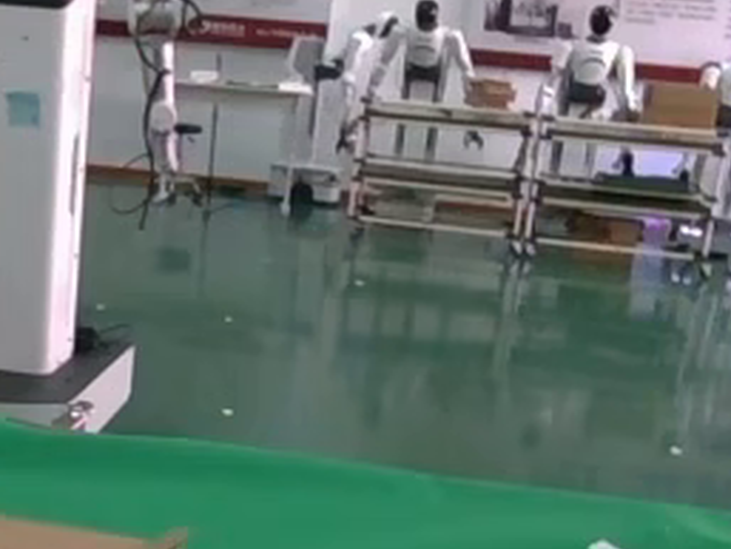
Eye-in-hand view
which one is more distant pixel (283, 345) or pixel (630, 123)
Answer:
Pixel (630, 123), it's more distant.
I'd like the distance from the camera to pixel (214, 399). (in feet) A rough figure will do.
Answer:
That's 11ft.
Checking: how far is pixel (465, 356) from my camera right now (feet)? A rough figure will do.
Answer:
Somewhere near 14ft.
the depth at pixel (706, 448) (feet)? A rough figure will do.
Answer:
11ft or so.
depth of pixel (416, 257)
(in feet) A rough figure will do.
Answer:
19ft.
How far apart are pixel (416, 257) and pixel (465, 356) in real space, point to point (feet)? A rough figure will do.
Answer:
About 5ft apart.
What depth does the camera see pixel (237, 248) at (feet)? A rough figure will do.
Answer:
Pixel (237, 248) sits about 18ft away.
